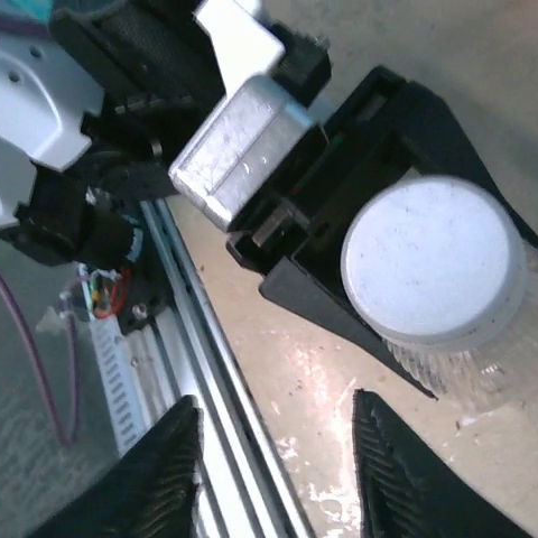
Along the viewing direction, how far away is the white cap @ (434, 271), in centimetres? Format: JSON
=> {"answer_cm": 9.6}
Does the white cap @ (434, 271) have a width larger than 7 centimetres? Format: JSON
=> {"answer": false}
